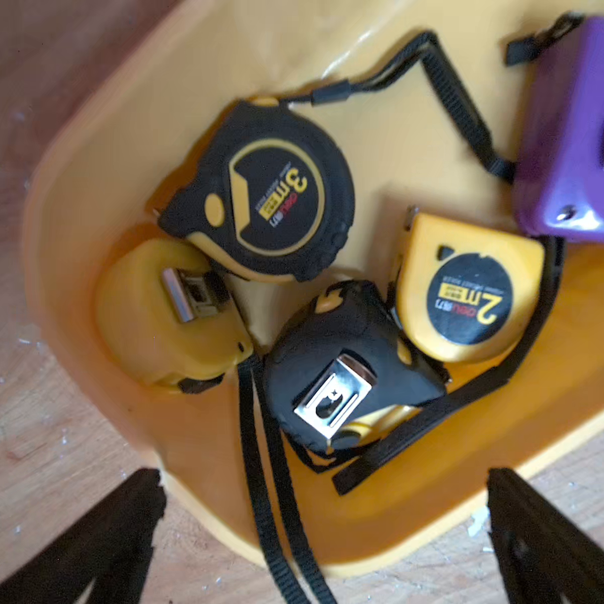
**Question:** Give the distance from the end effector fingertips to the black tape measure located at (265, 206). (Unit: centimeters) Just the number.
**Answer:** 8.6

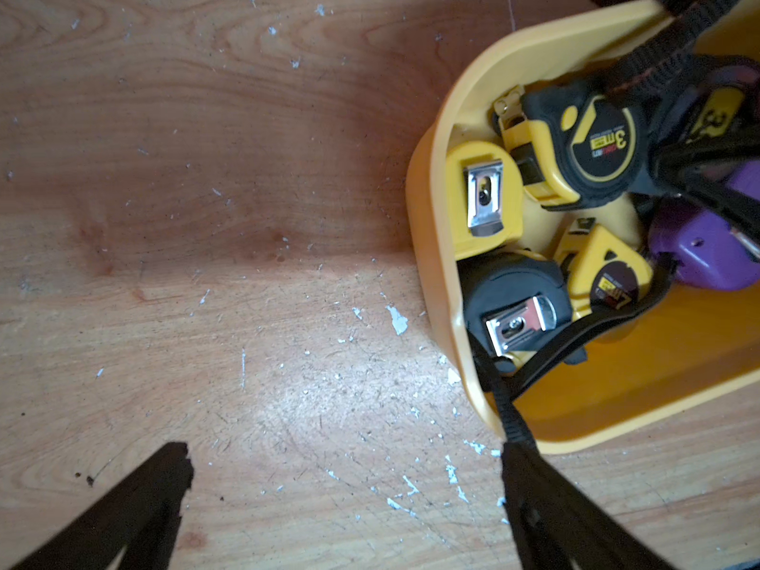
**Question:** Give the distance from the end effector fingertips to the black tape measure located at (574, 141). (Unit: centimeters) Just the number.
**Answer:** 16.7

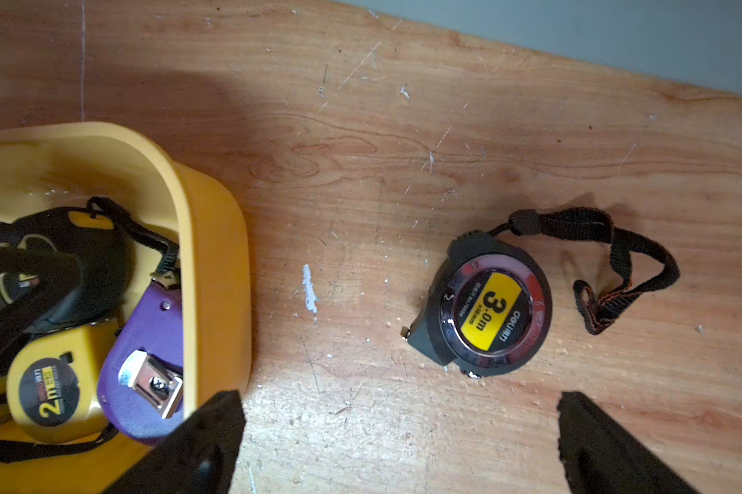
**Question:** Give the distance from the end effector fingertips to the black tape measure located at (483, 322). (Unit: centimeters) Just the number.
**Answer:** 6.7

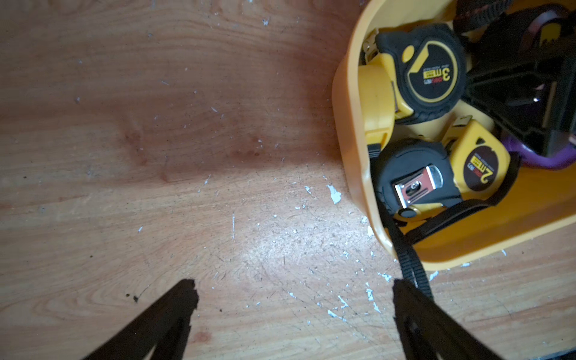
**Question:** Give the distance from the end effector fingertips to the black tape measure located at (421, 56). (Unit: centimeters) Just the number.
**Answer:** 16.2

